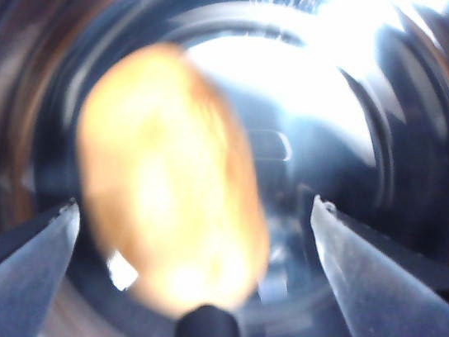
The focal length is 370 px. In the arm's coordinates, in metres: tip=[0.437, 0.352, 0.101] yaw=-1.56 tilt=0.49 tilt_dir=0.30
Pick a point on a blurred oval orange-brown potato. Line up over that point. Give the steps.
Blurred oval orange-brown potato: at (167, 180)
Going straight down, the gripper lands at: (202, 209)
Error right in the picture ≈ -0.009 m
Error up in the picture ≈ 0.011 m
Picture right, in the arm's axes = (cos(yaw), sin(yaw)) = (cos(-1.56), sin(-1.56)) = (0.011, -1.000)
Picture up, in the arm's axes = (-sin(yaw), cos(yaw)) = (1.000, 0.011)
Move = error right × picture right + error up × picture up = -0.009 × (0.011, -1.000) + 0.011 × (1.000, 0.011) = (0.011, 0.009) m
Target = tip + move = (0.437, 0.352) + (0.011, 0.009) = (0.448, 0.361) m
Distance to move = √(0.011² + 0.009²) = 0.014 m
Lined up already (within 0.02 m)? 0.014 < 0.02, so yes
